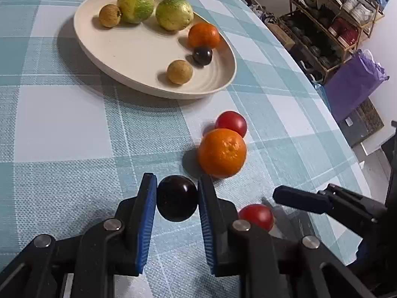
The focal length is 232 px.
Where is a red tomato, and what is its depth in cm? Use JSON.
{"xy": [231, 122], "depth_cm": 20.6}
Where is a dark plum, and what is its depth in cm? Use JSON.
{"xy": [176, 203], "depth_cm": 11.5}
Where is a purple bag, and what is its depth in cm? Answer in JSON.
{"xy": [354, 81], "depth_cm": 114.0}
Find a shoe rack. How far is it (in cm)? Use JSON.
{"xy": [334, 17], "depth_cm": 128.4}
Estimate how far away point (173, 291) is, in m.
0.124
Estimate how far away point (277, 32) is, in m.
1.511
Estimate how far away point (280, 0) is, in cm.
190.9
